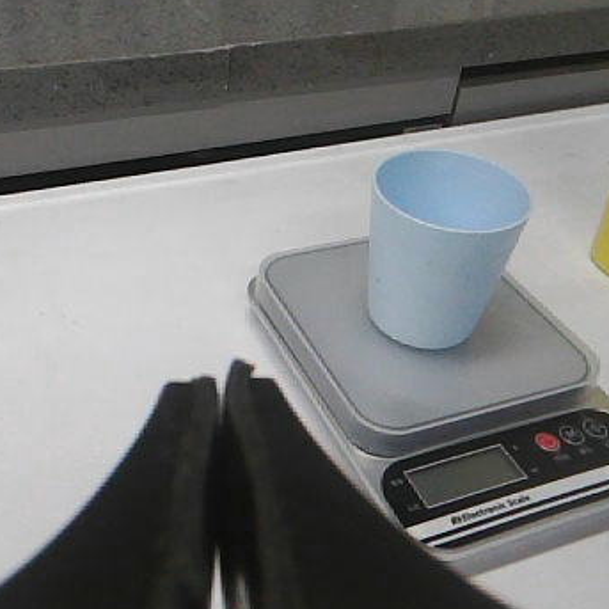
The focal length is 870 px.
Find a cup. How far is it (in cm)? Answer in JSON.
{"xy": [448, 208], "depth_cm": 45.9}
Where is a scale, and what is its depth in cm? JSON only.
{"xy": [490, 444], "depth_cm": 41.8}
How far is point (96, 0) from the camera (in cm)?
67.0
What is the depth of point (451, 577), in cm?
6.9
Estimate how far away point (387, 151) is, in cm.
69.8
